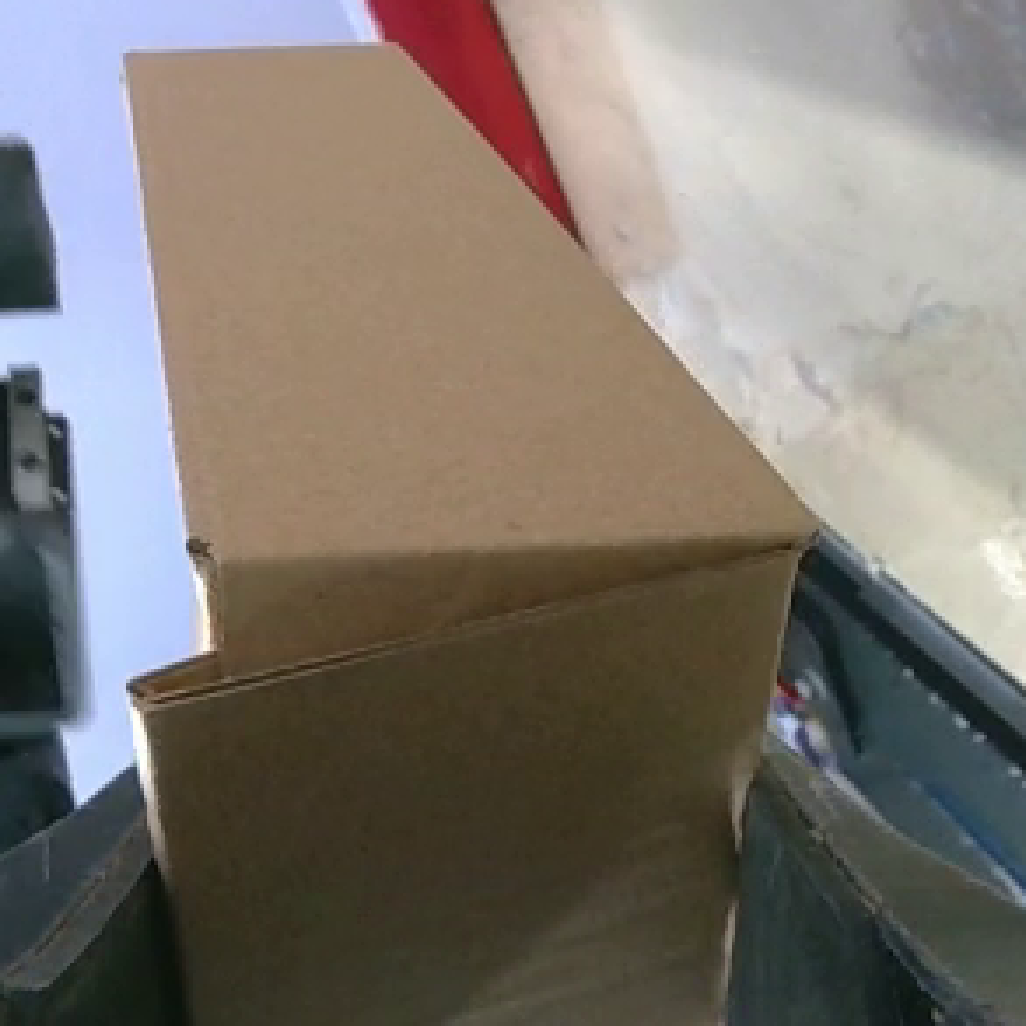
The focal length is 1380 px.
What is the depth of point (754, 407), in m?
0.46
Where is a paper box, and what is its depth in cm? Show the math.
Pixel: (449, 765)
Edges: (138, 707), (765, 700)
Size in pixels = sqrt((765 - 138)^2 + (707 - 700)^2) = 627 px
True size ≈ 5.0 cm
Depth = focal length * true size / size in pixels = 1380 * 5.0 / 627 = 11.0 cm
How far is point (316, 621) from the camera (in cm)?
9.8
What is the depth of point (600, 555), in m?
0.10
